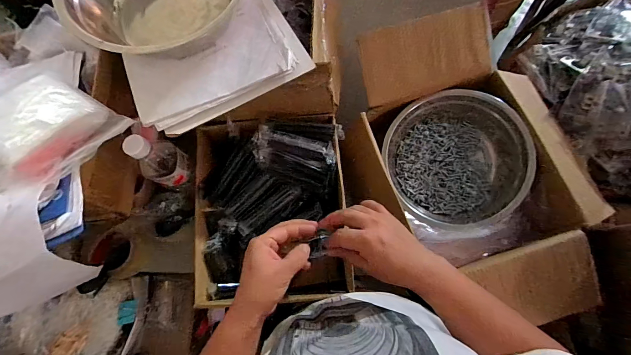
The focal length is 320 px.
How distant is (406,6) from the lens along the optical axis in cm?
83.4

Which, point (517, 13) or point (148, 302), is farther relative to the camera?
point (517, 13)

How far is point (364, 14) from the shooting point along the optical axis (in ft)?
2.939

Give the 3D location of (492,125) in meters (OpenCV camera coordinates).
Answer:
(0.345, -0.102, 0.615)

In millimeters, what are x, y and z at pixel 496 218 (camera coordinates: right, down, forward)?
(328, 74, 572)

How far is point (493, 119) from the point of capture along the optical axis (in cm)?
61.7

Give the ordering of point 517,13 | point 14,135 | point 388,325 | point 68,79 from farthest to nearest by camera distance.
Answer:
point 517,13 → point 68,79 → point 14,135 → point 388,325

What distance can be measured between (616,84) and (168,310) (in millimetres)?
967

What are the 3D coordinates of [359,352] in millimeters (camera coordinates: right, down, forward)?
(43, 169, 306)

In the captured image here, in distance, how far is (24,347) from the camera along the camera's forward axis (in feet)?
1.825

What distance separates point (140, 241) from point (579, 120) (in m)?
0.899

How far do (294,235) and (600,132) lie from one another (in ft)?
2.200

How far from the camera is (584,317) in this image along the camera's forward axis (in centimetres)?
58.2

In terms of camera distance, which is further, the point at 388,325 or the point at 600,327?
the point at 600,327

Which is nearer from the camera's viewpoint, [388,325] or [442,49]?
[388,325]

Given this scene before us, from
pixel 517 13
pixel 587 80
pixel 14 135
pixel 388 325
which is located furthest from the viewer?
pixel 517 13

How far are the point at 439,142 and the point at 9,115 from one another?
0.678 metres

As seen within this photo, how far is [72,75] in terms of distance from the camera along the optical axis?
0.482 m

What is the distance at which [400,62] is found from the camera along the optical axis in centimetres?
55.9

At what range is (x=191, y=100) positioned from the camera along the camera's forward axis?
1.457 ft

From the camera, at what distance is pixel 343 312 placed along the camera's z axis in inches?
16.14

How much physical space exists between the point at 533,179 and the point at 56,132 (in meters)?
0.709

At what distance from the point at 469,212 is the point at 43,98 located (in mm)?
719
